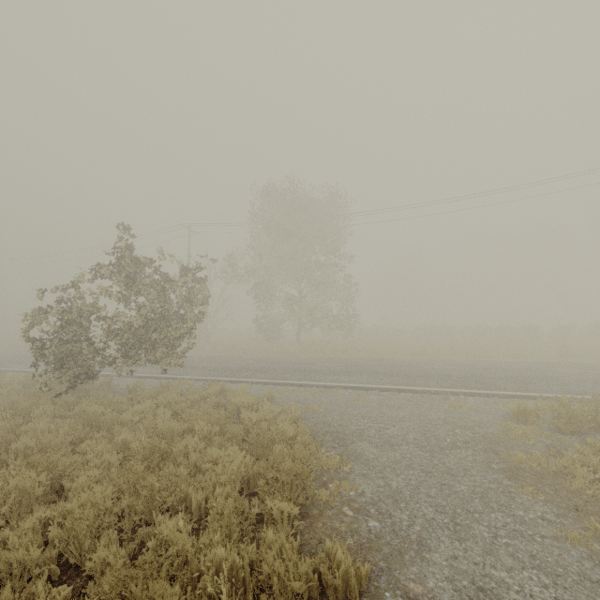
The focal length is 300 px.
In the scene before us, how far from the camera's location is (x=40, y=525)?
3.93 m

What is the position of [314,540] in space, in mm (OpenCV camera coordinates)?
(187, 3098, 3865)

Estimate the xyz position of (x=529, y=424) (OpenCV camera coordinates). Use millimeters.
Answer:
(5363, 2907, 7020)

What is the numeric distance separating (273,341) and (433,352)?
15.4 m

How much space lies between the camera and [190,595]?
2.96 meters

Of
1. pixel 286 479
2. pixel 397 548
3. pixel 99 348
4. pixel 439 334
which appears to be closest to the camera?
pixel 397 548

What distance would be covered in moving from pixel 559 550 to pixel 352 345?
67.4 ft

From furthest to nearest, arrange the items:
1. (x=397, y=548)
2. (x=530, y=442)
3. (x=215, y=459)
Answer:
(x=530, y=442) > (x=215, y=459) > (x=397, y=548)

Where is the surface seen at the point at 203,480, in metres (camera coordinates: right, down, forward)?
(-1.49, 2.79, 4.64)

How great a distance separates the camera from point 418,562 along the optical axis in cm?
347

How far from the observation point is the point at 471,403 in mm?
8836

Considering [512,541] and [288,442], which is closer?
[512,541]

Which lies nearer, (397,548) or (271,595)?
(271,595)

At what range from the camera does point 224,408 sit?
9086 millimetres

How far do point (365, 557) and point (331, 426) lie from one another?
3.95 meters

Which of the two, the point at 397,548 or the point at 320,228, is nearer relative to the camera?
the point at 397,548

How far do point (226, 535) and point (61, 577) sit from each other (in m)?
1.84

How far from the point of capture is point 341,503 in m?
4.60

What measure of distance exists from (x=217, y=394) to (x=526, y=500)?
828 cm

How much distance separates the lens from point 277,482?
4777mm

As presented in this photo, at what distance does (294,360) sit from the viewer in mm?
16672

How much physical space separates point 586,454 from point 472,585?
4.09 metres

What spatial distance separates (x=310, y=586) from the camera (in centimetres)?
310
